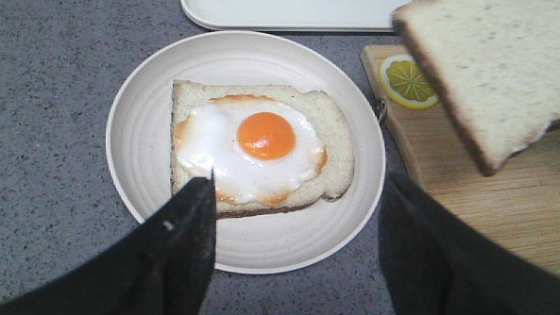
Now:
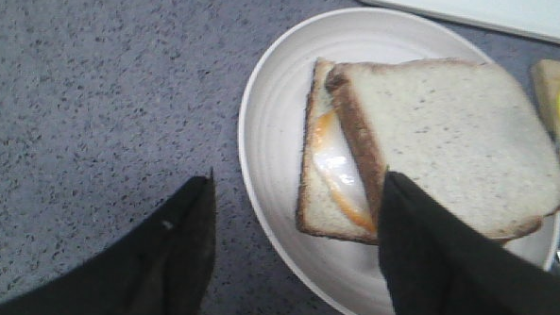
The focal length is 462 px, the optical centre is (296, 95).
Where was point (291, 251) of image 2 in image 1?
hidden
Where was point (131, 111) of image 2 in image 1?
[13, 159]
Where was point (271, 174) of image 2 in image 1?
[146, 182]
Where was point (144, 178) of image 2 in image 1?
[33, 210]
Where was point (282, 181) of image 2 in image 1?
[158, 186]
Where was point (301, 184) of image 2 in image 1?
[171, 182]
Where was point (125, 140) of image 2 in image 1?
[10, 184]
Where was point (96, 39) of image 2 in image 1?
out of view
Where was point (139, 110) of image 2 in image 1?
[20, 157]
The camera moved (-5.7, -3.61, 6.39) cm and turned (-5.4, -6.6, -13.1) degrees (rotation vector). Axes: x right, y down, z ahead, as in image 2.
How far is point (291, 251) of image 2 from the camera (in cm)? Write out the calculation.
In image 1: hidden, so can't triangulate
Depth by eye ≈ 23.4 cm
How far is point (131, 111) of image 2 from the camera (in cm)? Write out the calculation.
In image 1: (13, 159)
Lens distortion: small
Without the rotation = (13, 159) rotated by (5.4, 6.6, 13.1) degrees = (80, 57)
Disparity in y = 57 - 111 = -54 px
Pixels from centre = 57 - 95 = -38 px
Depth = (focal length · move down - pixels from centre · move ahead) / disparity = (462 · (-3.61) - (-38) · 6.39) / (-54) = (-1667.82 - (-242.82)) / (-54) = -1425 / (-54) = 26.4 cm
